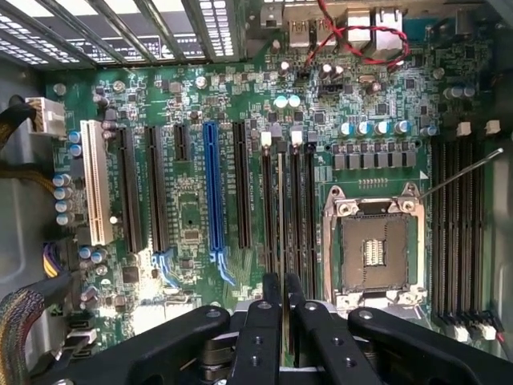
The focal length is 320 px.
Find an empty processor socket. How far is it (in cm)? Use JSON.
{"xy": [376, 249], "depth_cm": 23.6}
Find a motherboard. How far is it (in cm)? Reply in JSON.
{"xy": [193, 217], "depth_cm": 23.3}
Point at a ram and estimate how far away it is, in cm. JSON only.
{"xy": [282, 233], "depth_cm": 23.1}
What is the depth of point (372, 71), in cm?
22.6
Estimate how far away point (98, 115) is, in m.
0.224
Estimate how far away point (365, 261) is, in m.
0.236
